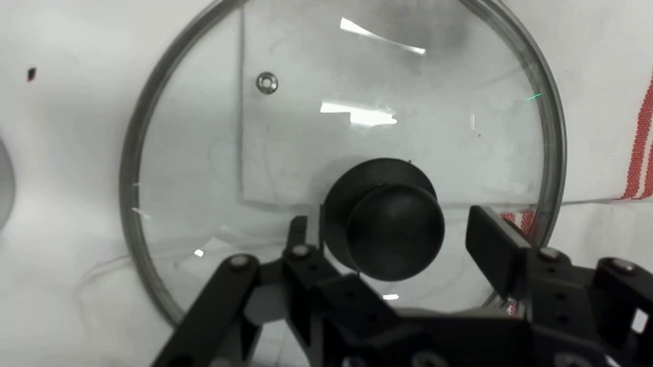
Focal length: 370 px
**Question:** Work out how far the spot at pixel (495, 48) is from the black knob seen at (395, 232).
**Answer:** Looks like 130 millimeters.

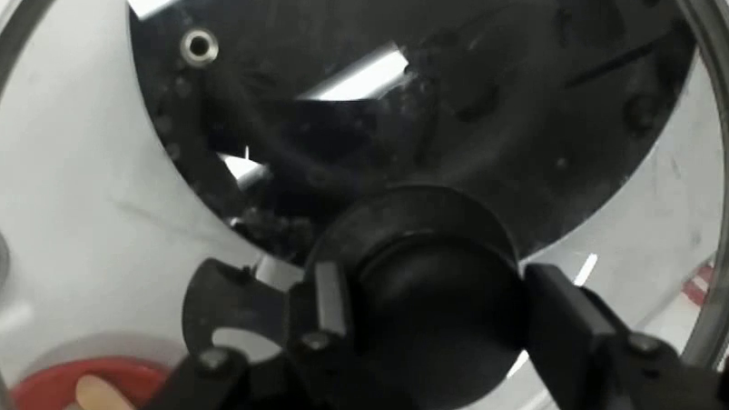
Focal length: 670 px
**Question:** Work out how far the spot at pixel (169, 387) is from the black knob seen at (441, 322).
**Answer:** Looks like 74 millimeters.

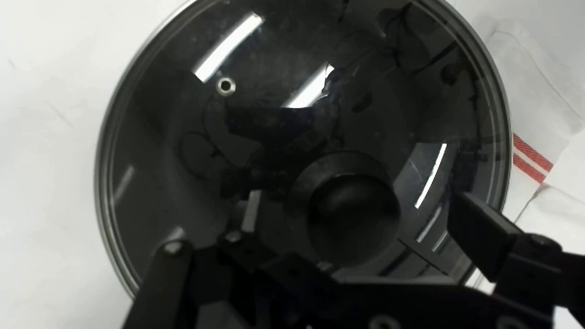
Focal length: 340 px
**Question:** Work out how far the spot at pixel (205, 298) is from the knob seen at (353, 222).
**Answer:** Looks like 73 millimeters.

